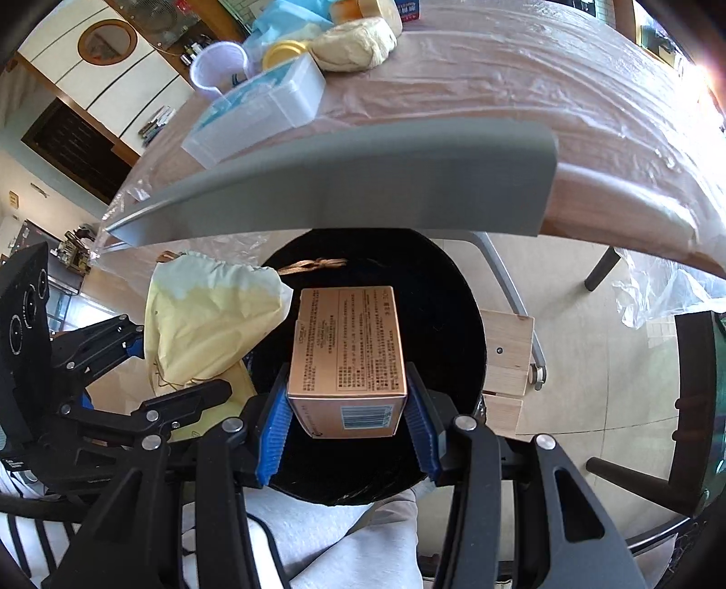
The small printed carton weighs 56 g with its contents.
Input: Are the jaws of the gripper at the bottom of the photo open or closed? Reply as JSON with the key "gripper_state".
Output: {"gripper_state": "open"}
Input: the box at pixel (347,348), width
Report lengths in centimetres.
Output: Roughly 4.2 cm.
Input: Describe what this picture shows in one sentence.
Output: A gripper with blue pads reaches around a small printed carton above a round black container, beside a table covered in clear plastic with several items on it.
Input: Which of the box at pixel (347,348) or the black bin at pixel (444,290) is the shorter distance from the camera?
Output: The box.
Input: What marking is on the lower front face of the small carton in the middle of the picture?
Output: It has a barcode printed on a pale label area.
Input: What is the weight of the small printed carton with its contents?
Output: 56 g
